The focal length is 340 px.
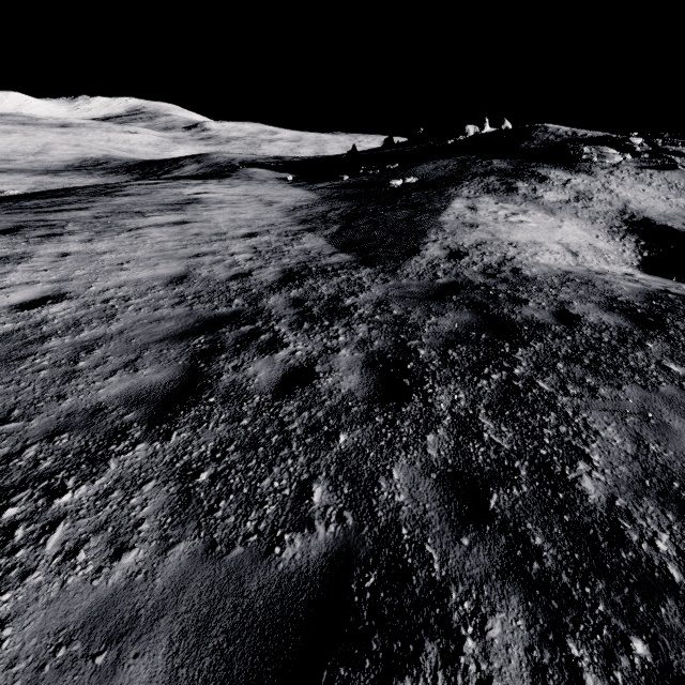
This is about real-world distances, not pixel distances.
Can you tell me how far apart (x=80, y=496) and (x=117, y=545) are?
1.87 feet

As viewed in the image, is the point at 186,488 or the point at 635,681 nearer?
the point at 635,681

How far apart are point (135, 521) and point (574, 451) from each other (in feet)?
10.5

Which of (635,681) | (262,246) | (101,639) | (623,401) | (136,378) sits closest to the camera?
(635,681)

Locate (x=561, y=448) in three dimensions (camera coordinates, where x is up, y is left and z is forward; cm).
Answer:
(-84, -173, 271)

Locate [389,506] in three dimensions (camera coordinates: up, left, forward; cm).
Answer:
(-109, -31, 228)

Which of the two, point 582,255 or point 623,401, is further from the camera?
point 582,255

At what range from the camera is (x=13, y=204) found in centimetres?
1162

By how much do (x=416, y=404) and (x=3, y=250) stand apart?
9.41 metres

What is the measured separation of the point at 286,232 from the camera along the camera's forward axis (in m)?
10.9

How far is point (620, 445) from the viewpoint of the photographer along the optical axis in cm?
273

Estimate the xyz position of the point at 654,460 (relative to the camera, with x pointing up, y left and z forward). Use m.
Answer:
(-0.89, -2.36, 2.59)

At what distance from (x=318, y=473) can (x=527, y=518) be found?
1.41 metres

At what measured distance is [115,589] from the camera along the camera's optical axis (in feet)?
6.10

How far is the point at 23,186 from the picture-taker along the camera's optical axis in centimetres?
4738

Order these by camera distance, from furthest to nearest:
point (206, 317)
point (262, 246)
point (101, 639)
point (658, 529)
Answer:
point (262, 246) > point (206, 317) > point (658, 529) > point (101, 639)

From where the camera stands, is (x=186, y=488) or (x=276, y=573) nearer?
(x=276, y=573)

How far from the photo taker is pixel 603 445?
2.74 m

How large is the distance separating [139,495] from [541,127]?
42.3 m

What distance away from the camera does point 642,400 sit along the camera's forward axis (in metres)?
3.24

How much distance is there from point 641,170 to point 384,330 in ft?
87.0

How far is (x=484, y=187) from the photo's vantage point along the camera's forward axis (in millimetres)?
17453

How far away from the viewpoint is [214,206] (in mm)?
14625
